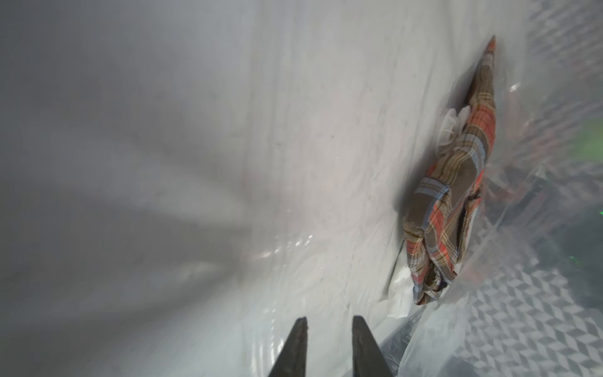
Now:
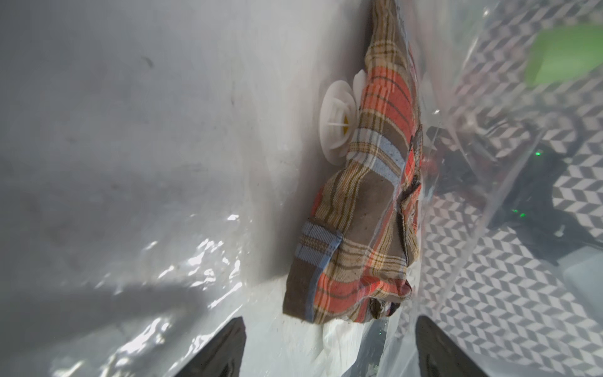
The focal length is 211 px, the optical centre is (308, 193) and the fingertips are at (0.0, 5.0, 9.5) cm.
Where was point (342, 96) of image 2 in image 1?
[454, 117]
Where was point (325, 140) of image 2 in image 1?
[439, 140]
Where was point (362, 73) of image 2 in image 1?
[468, 107]
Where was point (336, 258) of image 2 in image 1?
[443, 198]
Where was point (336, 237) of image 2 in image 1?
[445, 186]
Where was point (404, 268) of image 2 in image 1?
[454, 260]
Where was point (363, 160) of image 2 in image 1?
[467, 150]
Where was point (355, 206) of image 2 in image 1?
[457, 174]
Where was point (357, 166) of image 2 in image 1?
[463, 152]
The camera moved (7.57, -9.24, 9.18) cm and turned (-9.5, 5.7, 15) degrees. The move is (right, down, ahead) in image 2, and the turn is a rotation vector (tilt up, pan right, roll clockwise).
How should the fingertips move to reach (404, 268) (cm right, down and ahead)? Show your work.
In image 1: (454, 260)
Lens distortion: small
Without the rotation = (454, 260) rotated by (9.5, -5.7, -15) degrees = (429, 187)
Disparity in y = 187 - 268 = -81 px
Pixels from centre = 187 - 193 = -6 px
Depth = (focal length × move down - pixels from centre × move ahead) / disparity = (211 × (-9.24) - (-6) × 9.18) / (-81) = (-1949.64 - (-55.08)) / (-81) = -1894.56 / (-81) = 23.4 cm
Right of the camera ≈ 10.6 cm
Down from the camera ≈ 7.8 cm
From the fingertips = (right, down, depth) - fingertips = (10.6, 7.8, 23.4) - (0.0, 5.0, 9.5) = (10.6, 2.8, 13.9) cm
Between the fingers? no
